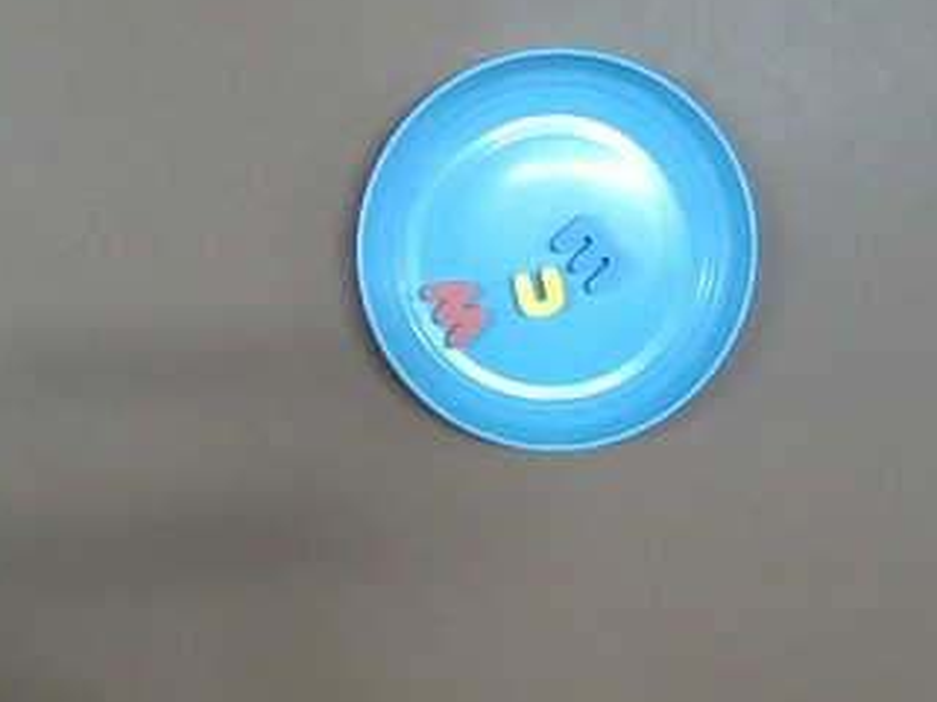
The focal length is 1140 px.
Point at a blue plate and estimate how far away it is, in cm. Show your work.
Position in the image: (554, 229)
Edges: (358, 250), (756, 250)
Size in pixels = 756 - 358 = 398 px
Real size ≈ 19.8 cm
Distance = focal length × real size / size in pixels = 1140 × 19.8 / 398 = 56.7 cm
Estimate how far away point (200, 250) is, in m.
0.58
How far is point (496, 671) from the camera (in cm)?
62.5
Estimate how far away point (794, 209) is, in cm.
58.0
